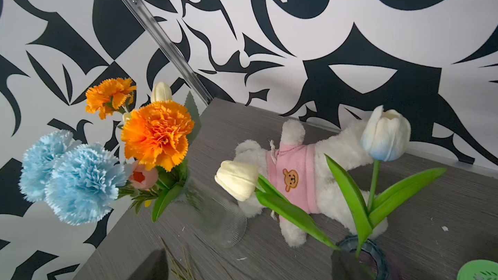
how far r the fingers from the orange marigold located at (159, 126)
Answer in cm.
19.1
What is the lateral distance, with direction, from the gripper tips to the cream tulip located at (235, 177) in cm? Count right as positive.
-2.6
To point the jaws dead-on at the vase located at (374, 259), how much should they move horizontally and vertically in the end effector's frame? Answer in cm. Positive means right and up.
13.0, -15.7
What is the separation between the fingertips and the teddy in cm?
34.6
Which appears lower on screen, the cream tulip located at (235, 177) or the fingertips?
the fingertips
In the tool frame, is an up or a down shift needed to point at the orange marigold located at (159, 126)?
down
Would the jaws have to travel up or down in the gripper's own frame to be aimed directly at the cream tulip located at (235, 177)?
down
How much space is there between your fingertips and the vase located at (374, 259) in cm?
23.3
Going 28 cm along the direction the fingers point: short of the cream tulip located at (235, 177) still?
no
